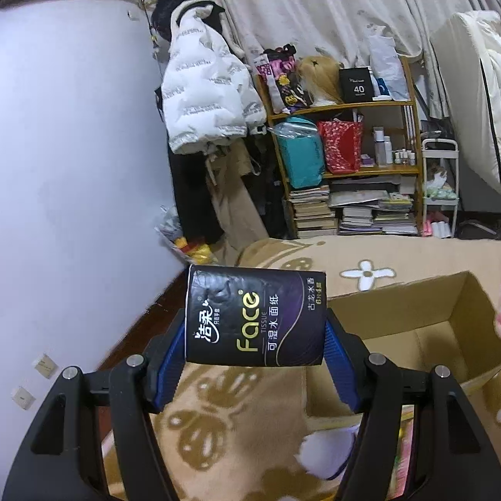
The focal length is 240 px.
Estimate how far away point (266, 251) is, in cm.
66.0
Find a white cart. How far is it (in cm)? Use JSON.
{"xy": [440, 189], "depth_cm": 84.8}
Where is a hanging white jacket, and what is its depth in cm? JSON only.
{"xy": [205, 93], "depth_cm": 69.6}
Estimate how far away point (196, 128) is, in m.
0.711
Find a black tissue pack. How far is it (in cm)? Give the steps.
Position in the image: (255, 318)
Edge pixels: (252, 366), (257, 268)
Size in pixels = √((257 - 252)² + (366 - 268)²) = 98 px
True size ≈ 4.3 cm
Depth = focal length × true size / size in pixels = 240 × 4.3 / 98 = 10.5 cm
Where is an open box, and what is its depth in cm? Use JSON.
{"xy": [433, 320], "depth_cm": 28.1}
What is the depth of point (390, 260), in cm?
45.8
